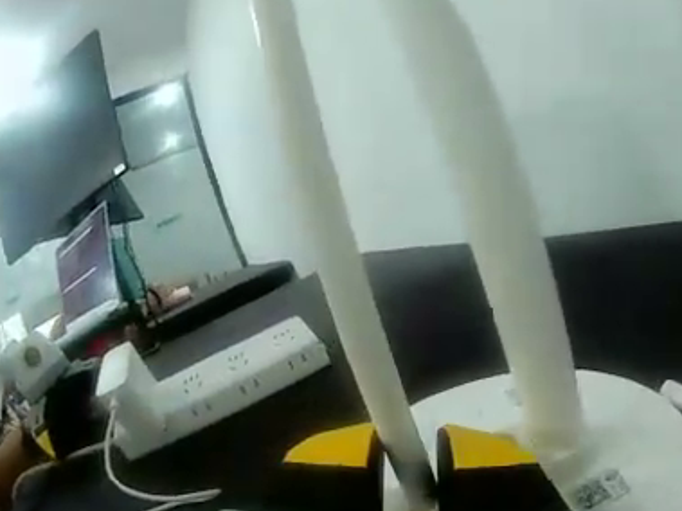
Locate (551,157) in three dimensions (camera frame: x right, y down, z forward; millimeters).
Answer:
(230, -111, 368)

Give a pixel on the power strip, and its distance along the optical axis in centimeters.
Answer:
(231, 364), 29.9 centimeters

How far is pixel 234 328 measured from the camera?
610 millimetres

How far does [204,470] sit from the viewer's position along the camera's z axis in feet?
0.669

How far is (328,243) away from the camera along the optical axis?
8.6 centimetres

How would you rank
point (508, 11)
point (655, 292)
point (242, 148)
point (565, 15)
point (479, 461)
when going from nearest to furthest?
1. point (479, 461)
2. point (655, 292)
3. point (565, 15)
4. point (508, 11)
5. point (242, 148)

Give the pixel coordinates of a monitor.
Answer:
(56, 152)

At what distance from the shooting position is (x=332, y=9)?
67.2 cm

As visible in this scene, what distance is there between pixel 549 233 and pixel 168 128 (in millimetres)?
2890

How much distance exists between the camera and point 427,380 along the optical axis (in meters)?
0.215

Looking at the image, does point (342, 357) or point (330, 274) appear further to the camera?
point (342, 357)

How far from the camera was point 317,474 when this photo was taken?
0.257ft

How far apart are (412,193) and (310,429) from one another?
524mm

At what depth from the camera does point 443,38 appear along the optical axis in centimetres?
7.5

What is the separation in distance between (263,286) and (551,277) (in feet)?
4.927

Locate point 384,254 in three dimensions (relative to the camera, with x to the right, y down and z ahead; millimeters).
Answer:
(87, -2, 766)

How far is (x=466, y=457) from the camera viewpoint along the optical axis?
82 mm

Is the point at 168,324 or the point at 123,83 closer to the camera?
the point at 168,324

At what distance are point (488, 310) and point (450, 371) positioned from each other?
0.087m
